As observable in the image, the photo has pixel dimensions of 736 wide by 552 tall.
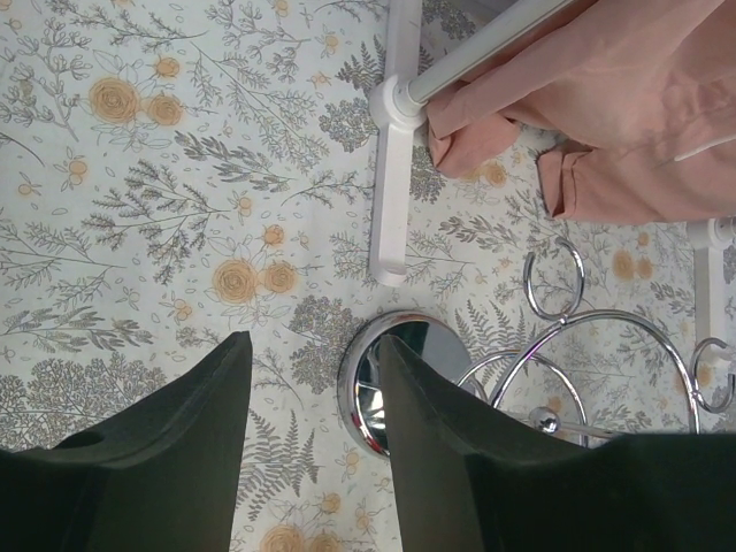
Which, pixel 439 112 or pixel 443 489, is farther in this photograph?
pixel 439 112

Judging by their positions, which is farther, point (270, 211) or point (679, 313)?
point (679, 313)

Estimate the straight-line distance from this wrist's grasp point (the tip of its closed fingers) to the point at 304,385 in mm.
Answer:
315

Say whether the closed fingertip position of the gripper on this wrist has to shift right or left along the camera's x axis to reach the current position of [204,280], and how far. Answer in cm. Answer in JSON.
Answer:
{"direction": "left", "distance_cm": 12.7}

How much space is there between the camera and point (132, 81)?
406 millimetres

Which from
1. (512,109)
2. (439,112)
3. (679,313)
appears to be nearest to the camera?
(439,112)

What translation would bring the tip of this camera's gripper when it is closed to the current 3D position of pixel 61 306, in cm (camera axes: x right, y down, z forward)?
(-22.5, 0.3, 21.7)

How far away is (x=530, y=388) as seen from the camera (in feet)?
1.874

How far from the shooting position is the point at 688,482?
34mm

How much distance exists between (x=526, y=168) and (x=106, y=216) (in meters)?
0.459

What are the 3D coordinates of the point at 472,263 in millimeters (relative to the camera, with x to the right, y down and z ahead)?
(111, -13, 550)

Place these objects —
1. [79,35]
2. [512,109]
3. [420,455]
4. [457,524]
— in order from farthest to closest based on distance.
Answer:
[512,109]
[79,35]
[420,455]
[457,524]

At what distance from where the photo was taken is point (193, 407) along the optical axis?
87mm

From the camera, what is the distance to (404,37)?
0.515 meters

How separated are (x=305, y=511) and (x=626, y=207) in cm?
50.5

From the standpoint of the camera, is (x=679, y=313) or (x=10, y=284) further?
(x=679, y=313)

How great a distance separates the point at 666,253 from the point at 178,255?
0.634 m

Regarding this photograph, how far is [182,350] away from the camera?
0.404 meters

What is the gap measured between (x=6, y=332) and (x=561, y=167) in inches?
23.29

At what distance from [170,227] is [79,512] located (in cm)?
39.3

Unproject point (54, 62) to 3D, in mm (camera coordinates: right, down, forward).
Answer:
(-255, -174, 379)

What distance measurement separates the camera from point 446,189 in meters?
0.545

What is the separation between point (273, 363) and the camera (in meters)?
0.438

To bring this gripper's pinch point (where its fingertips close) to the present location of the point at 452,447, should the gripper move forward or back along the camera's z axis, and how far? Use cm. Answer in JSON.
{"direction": "back", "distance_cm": 7.8}

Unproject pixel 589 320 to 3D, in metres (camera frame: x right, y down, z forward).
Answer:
(0.266, 0.054, 0.620)

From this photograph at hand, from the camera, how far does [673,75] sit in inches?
17.06

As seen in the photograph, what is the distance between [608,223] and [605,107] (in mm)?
276
